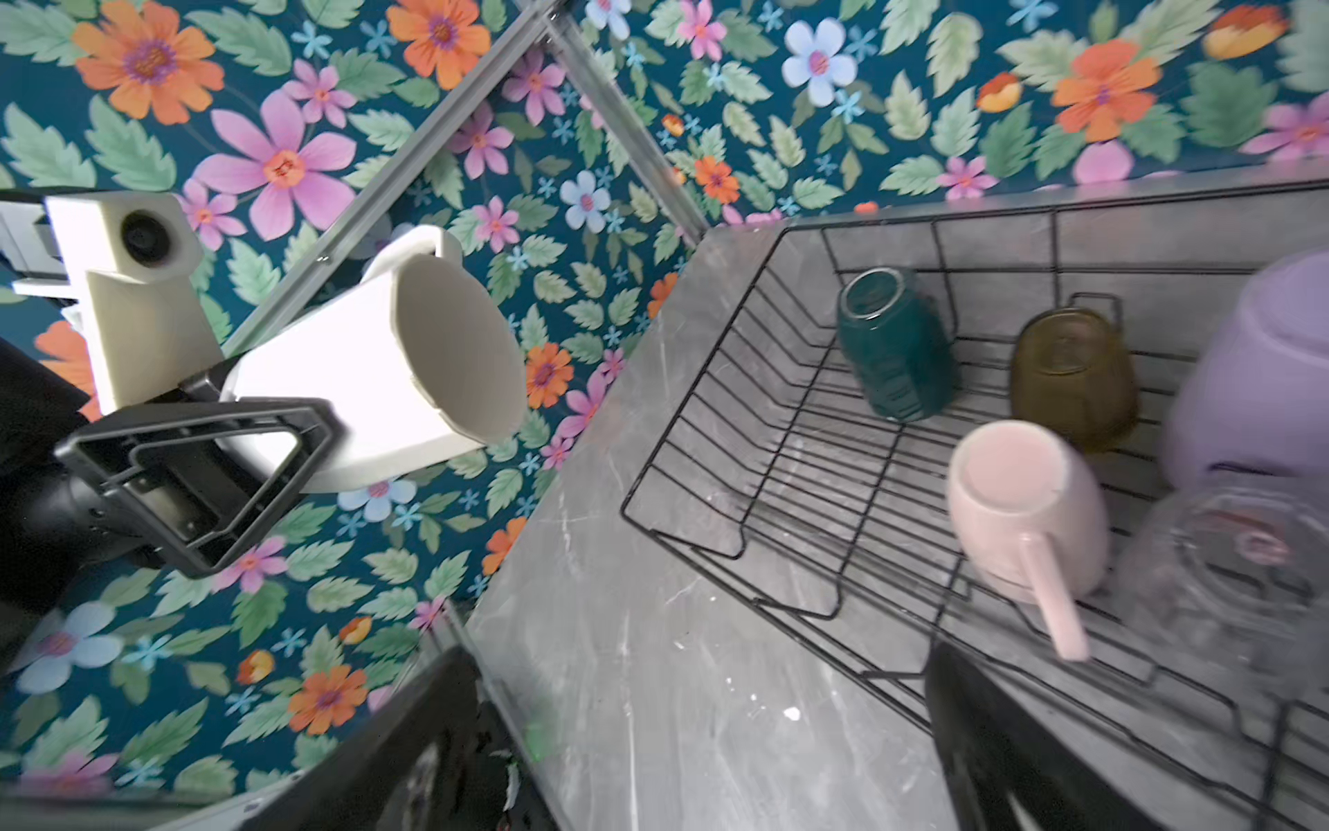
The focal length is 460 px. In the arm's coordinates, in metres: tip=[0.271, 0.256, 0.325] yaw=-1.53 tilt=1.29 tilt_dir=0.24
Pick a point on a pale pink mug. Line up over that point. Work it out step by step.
Pale pink mug: at (1022, 517)
Going straight down, the gripper lands at: (990, 801)
Offset right in the picture ~ 0.077 m
Offset up in the picture ~ 0.092 m
Picture right, in the arm's axes = (cos(yaw), sin(yaw)) = (cos(-1.53), sin(-1.53)) = (0.041, -0.999)
Picture up, in the arm's axes = (-sin(yaw), cos(yaw)) = (0.999, 0.041)
Move = offset right * picture right + offset up * picture up = 0.077 * (0.041, -0.999) + 0.092 * (0.999, 0.041) = (0.095, -0.073) m
New position = tip + move = (0.271, 0.256) + (0.095, -0.073) = (0.366, 0.183) m
Length of the move = sqrt(0.095**2 + (-0.073)**2) = 0.120 m
Lined up to begin with (within 0.02 m)? 0.120 >= 0.02, so no
